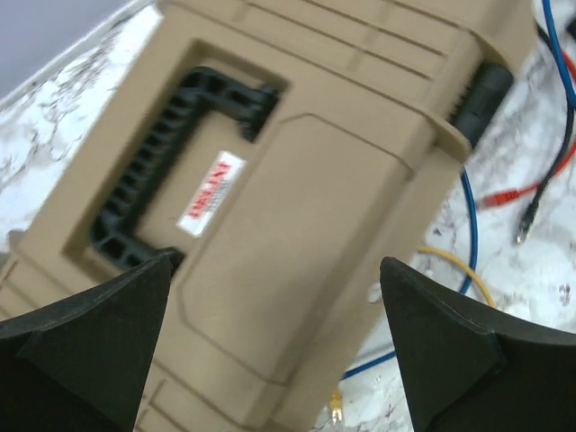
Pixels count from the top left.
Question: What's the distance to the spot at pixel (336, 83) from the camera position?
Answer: 20.7 centimeters

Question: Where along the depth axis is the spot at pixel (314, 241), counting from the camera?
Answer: 19.7 centimeters

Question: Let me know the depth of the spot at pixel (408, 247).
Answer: 22.1 centimeters

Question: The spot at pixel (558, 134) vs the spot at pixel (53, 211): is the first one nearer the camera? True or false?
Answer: false

